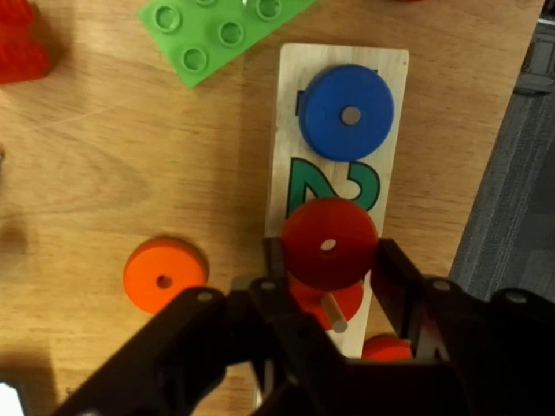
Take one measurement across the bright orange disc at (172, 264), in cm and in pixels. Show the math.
Physical span ≈ 3.9 cm
Endpoints: (125, 291), (199, 250)
Span in pixels = sqrt((199 - 125)^2 + (291 - 250)^2) = 85 px
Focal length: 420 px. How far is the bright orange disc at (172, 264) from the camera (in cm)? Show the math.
Depth = focal length * physical span / span in pixels = 420 * 3.9 / 85 = 19.3 cm
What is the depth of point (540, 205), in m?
1.288
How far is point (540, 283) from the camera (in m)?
1.394
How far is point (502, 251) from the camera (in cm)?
132.7
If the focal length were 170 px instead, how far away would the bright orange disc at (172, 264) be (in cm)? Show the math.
Depth = focal length * physical span / span in pixels = 170 * 3.9 / 85 = 7.8 cm
